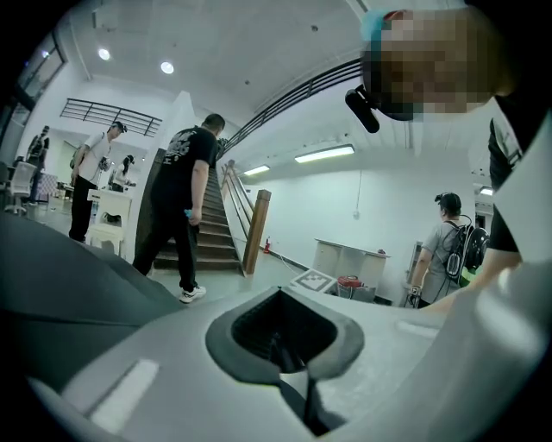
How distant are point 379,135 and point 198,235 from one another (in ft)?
10.755

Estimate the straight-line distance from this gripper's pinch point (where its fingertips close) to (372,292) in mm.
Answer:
1443

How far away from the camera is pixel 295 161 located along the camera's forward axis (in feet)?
10.493

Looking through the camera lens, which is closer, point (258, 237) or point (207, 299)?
point (207, 299)

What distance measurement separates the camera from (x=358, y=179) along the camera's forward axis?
2099 mm

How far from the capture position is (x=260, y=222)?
1.876 m

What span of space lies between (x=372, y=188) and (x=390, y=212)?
511 millimetres

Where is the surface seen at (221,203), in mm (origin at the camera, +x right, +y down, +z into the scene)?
(-1313, -469, 2890)

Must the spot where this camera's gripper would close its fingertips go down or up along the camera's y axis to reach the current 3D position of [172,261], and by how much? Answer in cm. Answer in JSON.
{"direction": "down", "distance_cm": 38.5}

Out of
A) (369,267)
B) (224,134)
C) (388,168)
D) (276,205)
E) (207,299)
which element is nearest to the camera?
(207,299)

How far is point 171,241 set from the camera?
4.666 ft

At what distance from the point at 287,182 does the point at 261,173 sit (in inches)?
55.61

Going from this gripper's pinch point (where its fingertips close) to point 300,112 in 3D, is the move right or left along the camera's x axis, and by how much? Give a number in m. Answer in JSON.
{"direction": "right", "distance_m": 0.341}

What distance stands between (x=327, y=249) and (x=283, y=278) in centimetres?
81.6

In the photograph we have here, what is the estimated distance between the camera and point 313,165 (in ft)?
9.391

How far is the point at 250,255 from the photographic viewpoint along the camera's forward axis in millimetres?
1841

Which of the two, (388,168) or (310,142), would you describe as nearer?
(388,168)

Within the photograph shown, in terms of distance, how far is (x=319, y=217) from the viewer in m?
2.567

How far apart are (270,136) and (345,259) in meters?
2.570

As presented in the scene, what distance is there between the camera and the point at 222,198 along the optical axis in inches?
121.78

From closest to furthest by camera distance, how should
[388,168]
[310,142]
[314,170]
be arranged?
[388,168] < [310,142] < [314,170]

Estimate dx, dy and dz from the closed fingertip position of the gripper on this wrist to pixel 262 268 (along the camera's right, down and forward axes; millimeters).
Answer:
(-278, 746, 2158)

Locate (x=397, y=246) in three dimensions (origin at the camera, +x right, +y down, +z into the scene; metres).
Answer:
(1.755, 0.339, 1.520)

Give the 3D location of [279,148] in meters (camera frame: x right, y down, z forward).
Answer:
(0.048, -1.709, 2.728)

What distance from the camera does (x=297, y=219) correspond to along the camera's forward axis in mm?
2952

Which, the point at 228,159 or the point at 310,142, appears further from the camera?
the point at 228,159

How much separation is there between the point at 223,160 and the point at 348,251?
442.0cm
